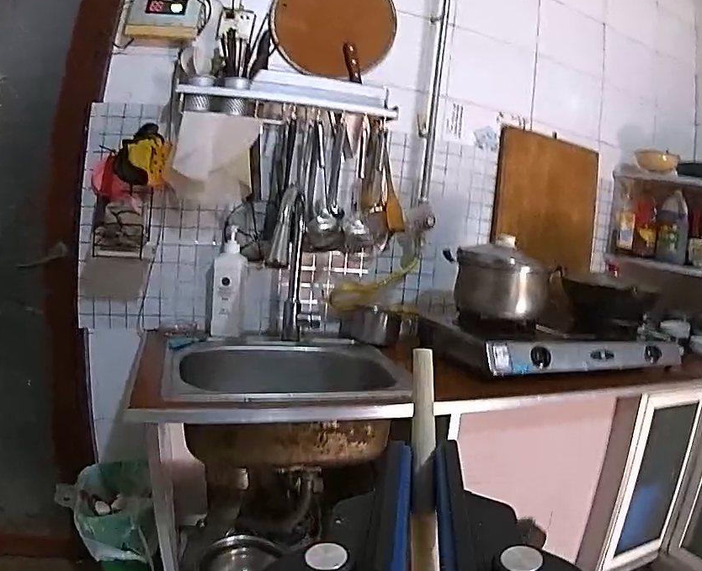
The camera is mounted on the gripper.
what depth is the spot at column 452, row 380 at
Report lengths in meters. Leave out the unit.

1.09

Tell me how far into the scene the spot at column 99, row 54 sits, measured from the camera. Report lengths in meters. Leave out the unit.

1.19

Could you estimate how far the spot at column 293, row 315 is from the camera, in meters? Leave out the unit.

1.38

